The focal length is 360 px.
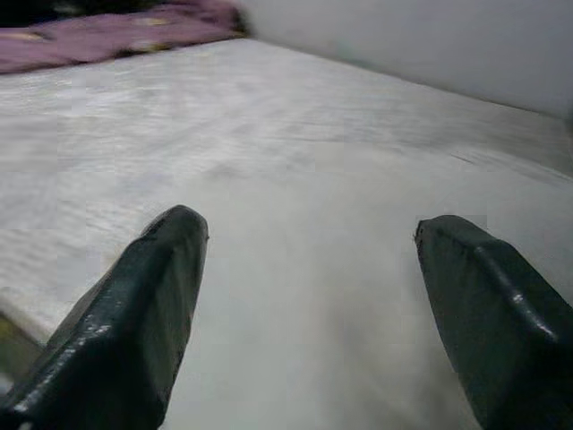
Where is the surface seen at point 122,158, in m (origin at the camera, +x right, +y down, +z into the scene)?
(-0.283, -0.090, 0.628)

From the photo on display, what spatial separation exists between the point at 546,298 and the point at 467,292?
1.5 centimetres

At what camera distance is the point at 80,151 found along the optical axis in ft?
2.086

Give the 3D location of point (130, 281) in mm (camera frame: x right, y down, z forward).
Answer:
(-27, 12, 63)

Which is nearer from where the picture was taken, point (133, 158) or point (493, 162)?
point (493, 162)

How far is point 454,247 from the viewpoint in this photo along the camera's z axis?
0.082 m

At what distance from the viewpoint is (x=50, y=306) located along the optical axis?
0.371 meters

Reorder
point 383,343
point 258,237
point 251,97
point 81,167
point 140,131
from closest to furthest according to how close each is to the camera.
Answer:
point 383,343
point 258,237
point 81,167
point 140,131
point 251,97

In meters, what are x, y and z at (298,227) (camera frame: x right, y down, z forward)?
(0.008, 0.012, 0.256)

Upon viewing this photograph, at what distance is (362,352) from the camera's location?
175mm

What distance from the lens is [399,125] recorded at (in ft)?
2.861

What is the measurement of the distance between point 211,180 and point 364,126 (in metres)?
0.422

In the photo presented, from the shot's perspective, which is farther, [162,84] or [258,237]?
[162,84]

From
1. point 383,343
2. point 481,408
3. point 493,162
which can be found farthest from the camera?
point 493,162

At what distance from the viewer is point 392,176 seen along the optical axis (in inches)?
12.27

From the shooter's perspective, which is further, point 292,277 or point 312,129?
point 312,129

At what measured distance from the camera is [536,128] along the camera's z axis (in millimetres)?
951

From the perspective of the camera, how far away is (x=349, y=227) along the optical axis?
251 mm

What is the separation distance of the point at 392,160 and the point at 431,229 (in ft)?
0.842

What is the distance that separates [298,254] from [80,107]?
2.544 ft

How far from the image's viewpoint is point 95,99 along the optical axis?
0.834 metres

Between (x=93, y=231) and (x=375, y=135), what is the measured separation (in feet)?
1.952

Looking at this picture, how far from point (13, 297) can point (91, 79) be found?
2.395 ft
